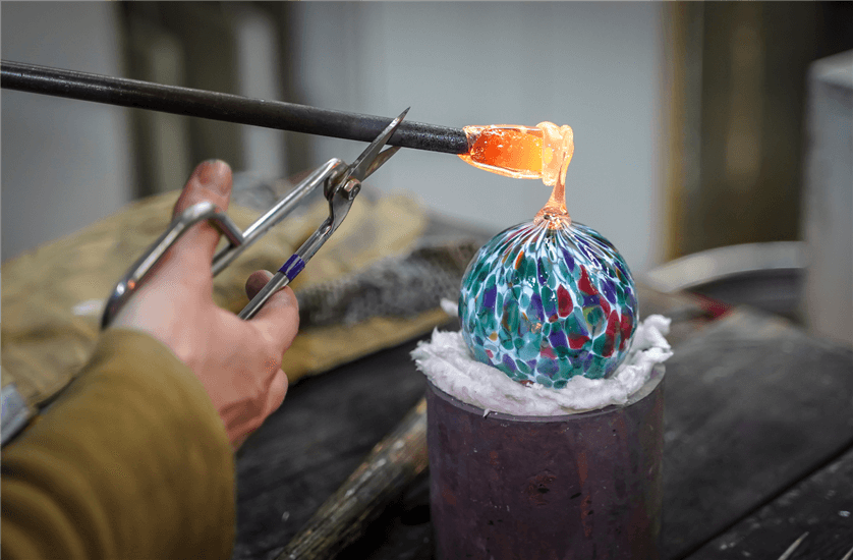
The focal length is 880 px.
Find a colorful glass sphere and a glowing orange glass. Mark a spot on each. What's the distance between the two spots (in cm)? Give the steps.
Colorful glass sphere: pixel (549, 303), depth ≈ 43.0 cm
Glowing orange glass: pixel (527, 160), depth ≈ 45.5 cm
Gap across the image ≈ 7.4 cm
Depth gap = 45.5 - 43.0 = 2.5 cm
Total distance = √(gap across the image² + depth gap²) = √(7.4² + 2.5²) = 7.8 cm
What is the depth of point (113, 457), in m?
0.33
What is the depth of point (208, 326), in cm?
35.9
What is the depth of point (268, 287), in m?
0.41
